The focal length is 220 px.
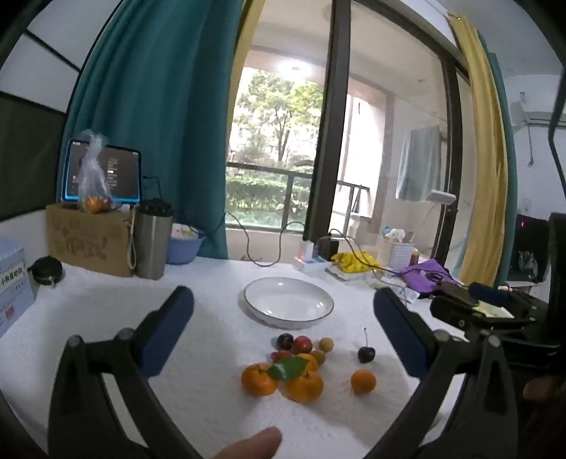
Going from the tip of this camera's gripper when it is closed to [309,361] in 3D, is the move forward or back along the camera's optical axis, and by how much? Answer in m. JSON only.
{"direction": "forward", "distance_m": 0.099}

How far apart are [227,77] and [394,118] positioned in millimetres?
1018

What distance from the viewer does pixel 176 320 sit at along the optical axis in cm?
8.5

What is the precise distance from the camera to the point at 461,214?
4.733 feet

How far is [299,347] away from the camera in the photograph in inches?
10.75

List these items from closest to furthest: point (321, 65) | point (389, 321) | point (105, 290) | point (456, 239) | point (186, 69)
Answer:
point (389, 321)
point (105, 290)
point (186, 69)
point (321, 65)
point (456, 239)

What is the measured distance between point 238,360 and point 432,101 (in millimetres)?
1585

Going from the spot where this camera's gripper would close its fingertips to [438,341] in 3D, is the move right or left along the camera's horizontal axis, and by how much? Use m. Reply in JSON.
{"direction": "right", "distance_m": 0.062}

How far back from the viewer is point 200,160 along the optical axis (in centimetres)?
52.2

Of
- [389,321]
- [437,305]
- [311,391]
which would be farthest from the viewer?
[311,391]

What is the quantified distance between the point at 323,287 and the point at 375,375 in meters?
0.304

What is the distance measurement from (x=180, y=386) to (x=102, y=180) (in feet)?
1.467

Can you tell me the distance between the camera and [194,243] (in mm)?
506

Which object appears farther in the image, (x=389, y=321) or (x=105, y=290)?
(x=105, y=290)

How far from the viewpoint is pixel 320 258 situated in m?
0.678

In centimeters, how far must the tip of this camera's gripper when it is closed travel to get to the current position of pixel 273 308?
28.8

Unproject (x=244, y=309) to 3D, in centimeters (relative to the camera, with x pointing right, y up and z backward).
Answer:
(-6.8, -15.2, -38.3)

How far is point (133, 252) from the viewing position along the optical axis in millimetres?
365

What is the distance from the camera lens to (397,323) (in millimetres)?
83

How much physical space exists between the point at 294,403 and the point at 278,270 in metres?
0.429

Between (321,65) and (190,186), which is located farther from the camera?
(321,65)

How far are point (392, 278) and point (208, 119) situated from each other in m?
0.670

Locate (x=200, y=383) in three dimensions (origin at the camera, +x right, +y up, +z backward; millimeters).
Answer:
(-95, -183, -193)

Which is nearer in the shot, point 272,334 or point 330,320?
point 272,334

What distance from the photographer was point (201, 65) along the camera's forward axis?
1.469 feet

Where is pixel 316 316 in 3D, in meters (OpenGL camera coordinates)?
(0.065, -0.168, -0.381)

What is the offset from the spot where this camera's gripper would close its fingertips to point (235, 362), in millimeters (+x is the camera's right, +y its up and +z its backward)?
(-62, -145, -114)
